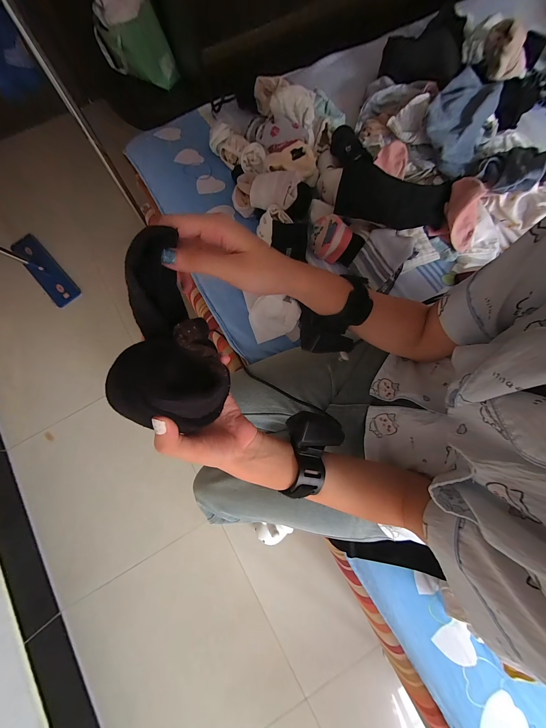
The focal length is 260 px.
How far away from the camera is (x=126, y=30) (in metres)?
1.122

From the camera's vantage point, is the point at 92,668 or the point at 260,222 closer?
the point at 260,222

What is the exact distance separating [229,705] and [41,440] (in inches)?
41.14

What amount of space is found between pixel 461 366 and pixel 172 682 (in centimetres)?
119.1

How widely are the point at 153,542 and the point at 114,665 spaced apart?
309 mm

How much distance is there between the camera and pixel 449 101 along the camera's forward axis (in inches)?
20.51

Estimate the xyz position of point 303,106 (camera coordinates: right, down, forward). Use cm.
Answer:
(5.8, -48.5, 49.6)

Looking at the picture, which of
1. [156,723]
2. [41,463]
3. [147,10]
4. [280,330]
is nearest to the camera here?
[280,330]

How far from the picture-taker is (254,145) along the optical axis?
20.47 inches

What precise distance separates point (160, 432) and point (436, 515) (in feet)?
0.896

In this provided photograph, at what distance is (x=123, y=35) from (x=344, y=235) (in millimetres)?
1543

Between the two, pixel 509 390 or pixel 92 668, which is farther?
pixel 92 668

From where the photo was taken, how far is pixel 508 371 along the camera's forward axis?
0.186 metres

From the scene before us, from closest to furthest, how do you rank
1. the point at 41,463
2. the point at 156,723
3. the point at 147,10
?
the point at 156,723 → the point at 41,463 → the point at 147,10

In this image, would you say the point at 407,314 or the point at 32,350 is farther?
the point at 32,350

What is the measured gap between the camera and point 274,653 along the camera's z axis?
86.3 centimetres

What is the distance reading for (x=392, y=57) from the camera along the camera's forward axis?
23.87 inches

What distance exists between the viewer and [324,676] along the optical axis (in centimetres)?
76.8

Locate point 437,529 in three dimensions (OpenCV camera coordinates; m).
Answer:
(0.159, 0.160, 0.255)

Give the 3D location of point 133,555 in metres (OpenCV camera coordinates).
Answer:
(-0.477, 0.654, 0.899)

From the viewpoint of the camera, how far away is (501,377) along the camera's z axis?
0.189m

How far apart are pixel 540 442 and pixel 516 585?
0.104 metres

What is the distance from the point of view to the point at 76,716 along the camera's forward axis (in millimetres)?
746
